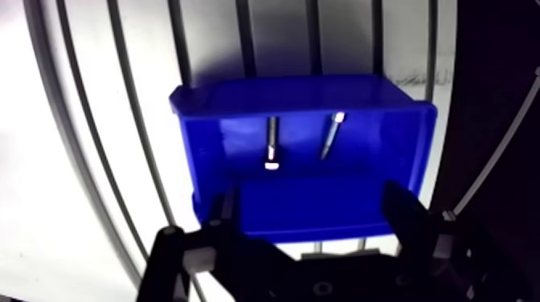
Please work out how wide the blue bin is.
I'd estimate 11.9 centimetres.
From where this photo was taken, how far away is the blue bin?
That's 19.1 centimetres.
